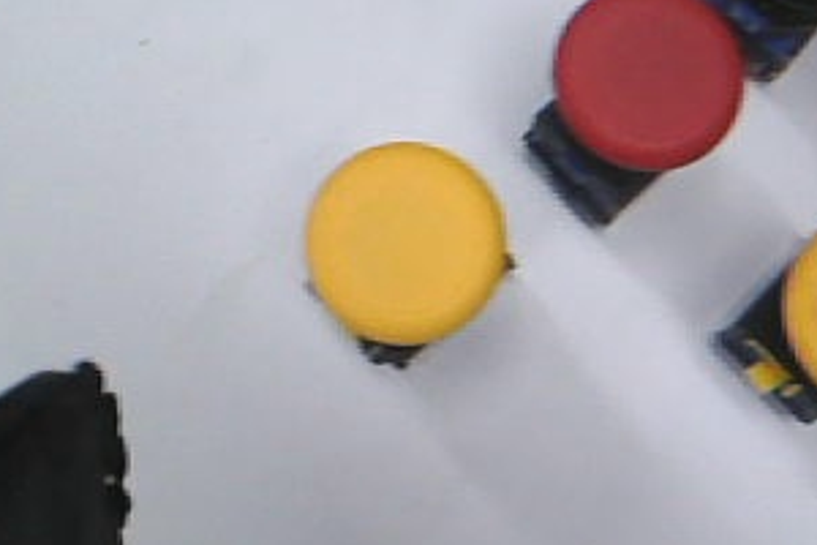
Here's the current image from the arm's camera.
(1) From the camera's view, the space between the yellow cap located at <407, 238> and the red button located at <649, 64> lies on which side of the red button located at <649, 64>, right or left? Answer in JSON.
Solution: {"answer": "left"}
(2) If the red button located at <649, 64> is struck on the side facing toward the yellow cap located at <407, 238>, which way does it get knocked from the camera's view, right or left? Answer in JSON.
Solution: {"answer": "right"}
